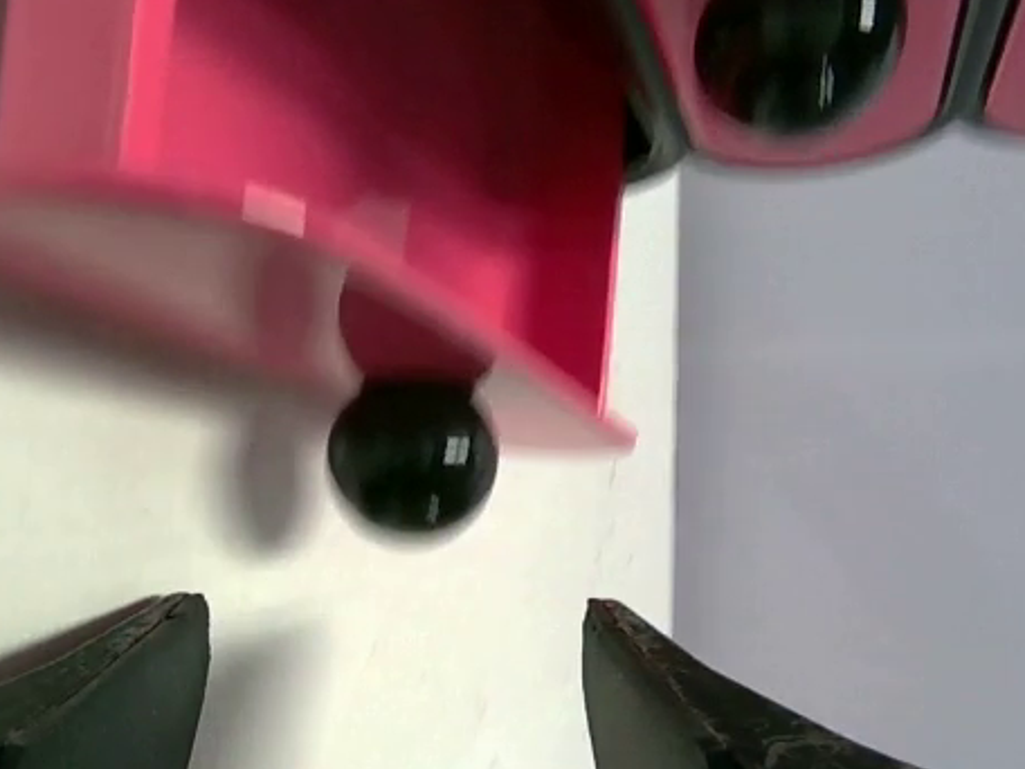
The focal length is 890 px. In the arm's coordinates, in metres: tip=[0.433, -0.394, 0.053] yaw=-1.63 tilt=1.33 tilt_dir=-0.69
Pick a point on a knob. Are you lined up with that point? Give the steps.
Knob: at (410, 446)
Where the gripper would land if lowered straight down: (222, 608)
Offset right in the picture ≈ 0.002 m
Offset up in the picture ≈ 0.028 m
Picture right, in the arm's axes = (cos(yaw), sin(yaw)) = (cos(-1.63), sin(-1.63)) = (-0.059, -0.998)
Picture up, in the arm's axes = (-sin(yaw), cos(yaw)) = (0.998, -0.059)
Move = offset right × picture right + offset up × picture up = 0.002 × (-0.059, -0.998) + 0.028 × (0.998, -0.059) = (0.028, -0.004) m
Goal = tip + move = (0.433, -0.394) + (0.028, -0.004) = (0.461, -0.398) m
Distance to move = √(0.028² + (-0.004)²) = 0.028 m
Lined up (within 0.02 m)? 0.028 ≥ 0.02, so no
